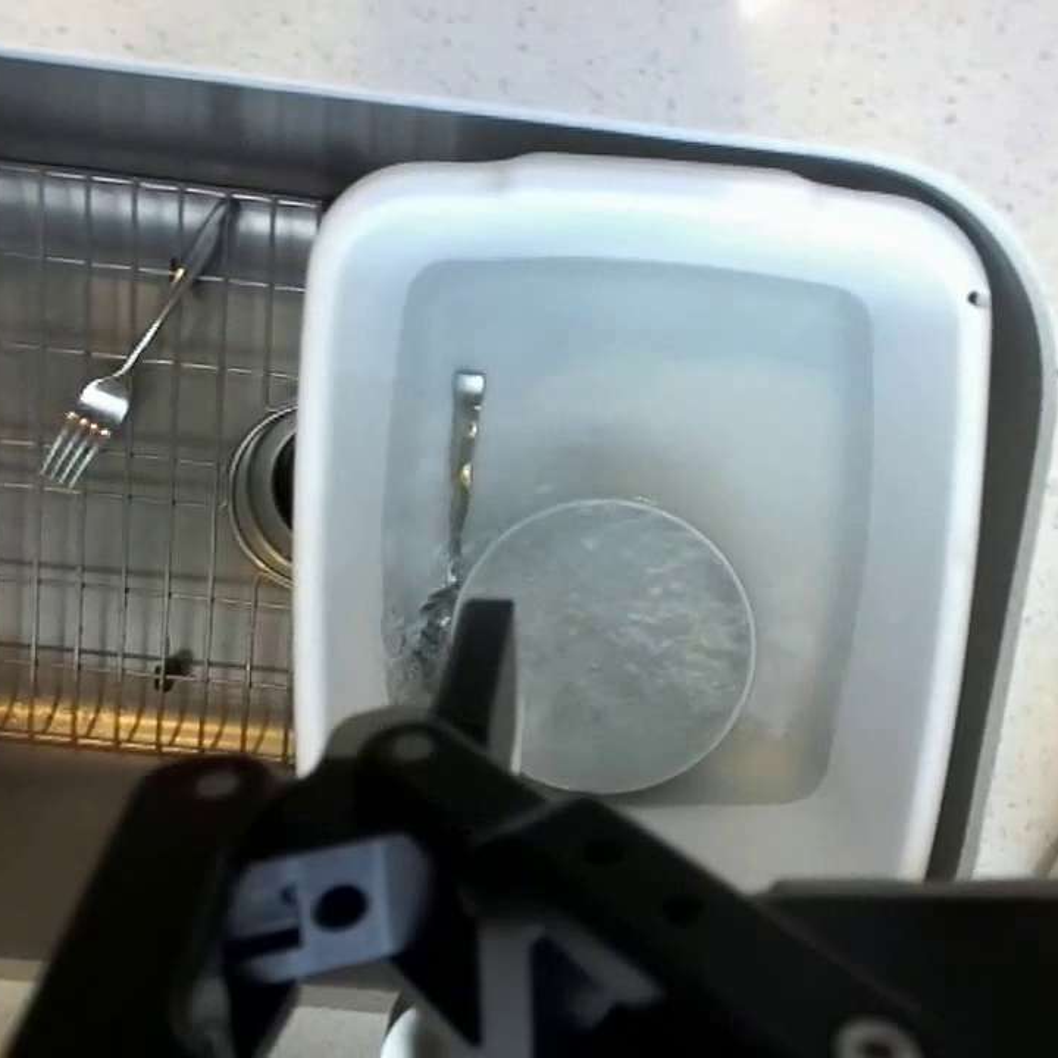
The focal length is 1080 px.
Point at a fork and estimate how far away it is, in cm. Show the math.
Position in the image: (93, 420)
Opposite edges: (50, 481), (225, 228)
Span in the image = sqrt((225 - 50)^2 + (481 - 228)^2) = 308 px
Actual span ≈ 19.5 cm
Depth = focal length * actual span / span in the image = 1080 * 19.5 / 308 = 68.4 cm
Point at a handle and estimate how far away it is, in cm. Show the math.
Position in the image: (190, 266)
Opposite edges: (124, 374), (232, 198)
Span in the image = sqrt((232 - 124)^2 + (374 - 198)^2) = 206 px
Actual span ≈ 12.7 cm
Depth = focal length * actual span / span in the image = 1080 * 12.7 / 206 = 66.6 cm
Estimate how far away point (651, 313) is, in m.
0.641
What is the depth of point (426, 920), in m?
0.118
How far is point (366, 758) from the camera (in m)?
0.114
